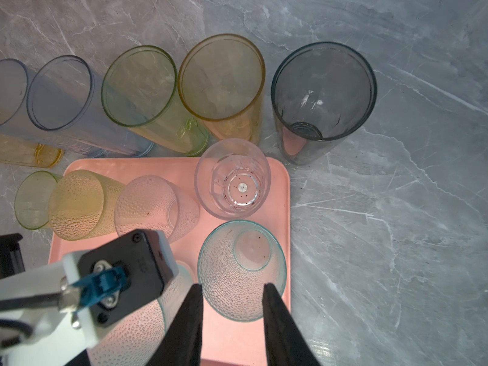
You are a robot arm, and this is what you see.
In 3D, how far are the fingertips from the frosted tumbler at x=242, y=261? 9 centimetres
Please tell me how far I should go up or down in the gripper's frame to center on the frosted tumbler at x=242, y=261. down: 6 centimetres
